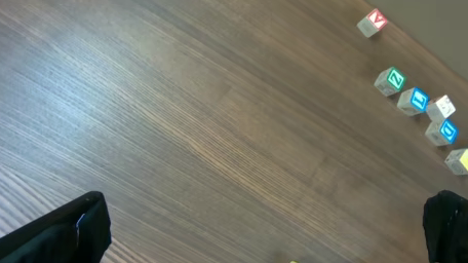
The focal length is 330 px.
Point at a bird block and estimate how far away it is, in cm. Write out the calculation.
Location: (371, 25)
Edges: (362, 31), (382, 15)
Size in pixels = √((382 - 362)² + (31 - 15)²) = 26 px
Actual size ≈ 4.0 cm
Depth = focal length × actual size / size in pixels = 330 × 4.0 / 26 = 50.8 cm
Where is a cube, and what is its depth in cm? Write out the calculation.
Location: (389, 83)
Edges: (381, 91), (400, 72)
Size in pixels = √((400 - 381)² + (91 - 72)²) = 27 px
Actual size ≈ 4.2 cm
Depth = focal length × actual size / size in pixels = 330 × 4.2 / 27 = 51.3 cm
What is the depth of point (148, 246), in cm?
36.3
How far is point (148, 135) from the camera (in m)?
0.397
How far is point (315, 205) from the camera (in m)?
0.443
